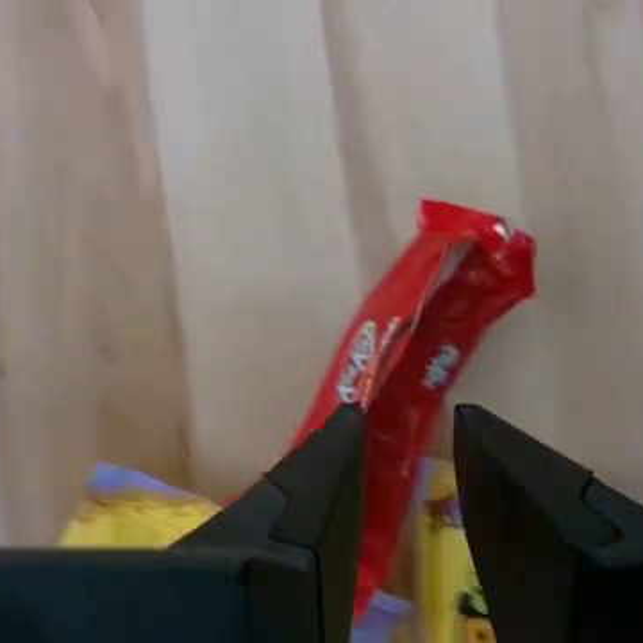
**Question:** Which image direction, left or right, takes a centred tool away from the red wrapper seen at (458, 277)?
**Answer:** Left.

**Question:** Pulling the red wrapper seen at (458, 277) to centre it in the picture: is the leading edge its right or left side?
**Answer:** Left.

